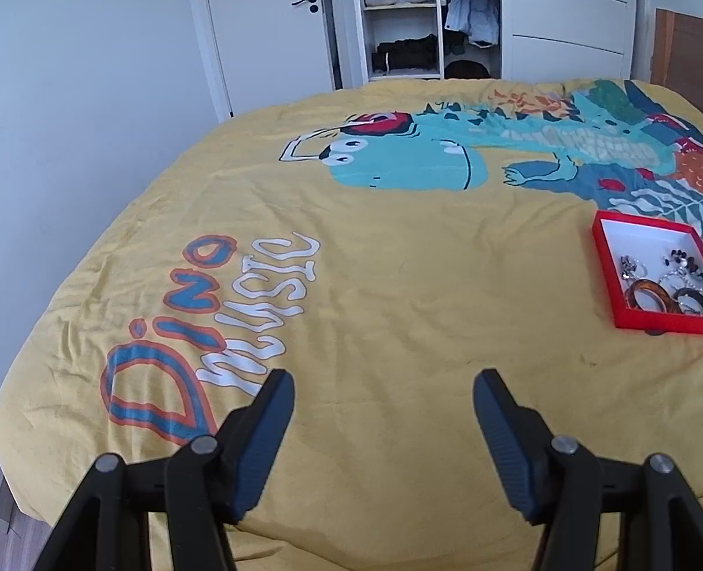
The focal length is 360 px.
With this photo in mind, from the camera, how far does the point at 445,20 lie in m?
1.29

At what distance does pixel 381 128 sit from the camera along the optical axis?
2.793 ft

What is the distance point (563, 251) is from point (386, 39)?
1.81m

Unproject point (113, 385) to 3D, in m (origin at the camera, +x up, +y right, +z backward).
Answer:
(-0.130, -0.316, -0.378)

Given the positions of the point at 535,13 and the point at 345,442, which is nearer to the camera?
the point at 345,442

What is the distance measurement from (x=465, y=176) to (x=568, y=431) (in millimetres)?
496

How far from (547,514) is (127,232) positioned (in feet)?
2.83

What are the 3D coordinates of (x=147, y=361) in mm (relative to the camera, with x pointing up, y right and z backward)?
(-99, -270, -405)

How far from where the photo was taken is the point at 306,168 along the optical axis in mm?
741

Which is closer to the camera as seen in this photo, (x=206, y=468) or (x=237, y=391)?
(x=206, y=468)

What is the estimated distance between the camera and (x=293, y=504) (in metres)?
0.27

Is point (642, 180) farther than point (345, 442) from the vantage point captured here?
Yes

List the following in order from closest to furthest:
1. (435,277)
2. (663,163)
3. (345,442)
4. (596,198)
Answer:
(345,442) → (435,277) → (596,198) → (663,163)

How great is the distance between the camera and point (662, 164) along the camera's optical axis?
1.915 ft

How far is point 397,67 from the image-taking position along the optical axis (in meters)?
1.56

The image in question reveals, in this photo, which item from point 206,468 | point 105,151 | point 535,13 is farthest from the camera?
point 105,151

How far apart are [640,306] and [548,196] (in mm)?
267

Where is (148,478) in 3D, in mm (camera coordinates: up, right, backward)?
(-50, -55, -72)

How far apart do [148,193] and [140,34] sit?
1400 mm

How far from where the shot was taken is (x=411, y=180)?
2.086 feet

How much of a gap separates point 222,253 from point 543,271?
19.11 inches

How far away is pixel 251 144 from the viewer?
94.4cm

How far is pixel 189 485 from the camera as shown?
68 millimetres
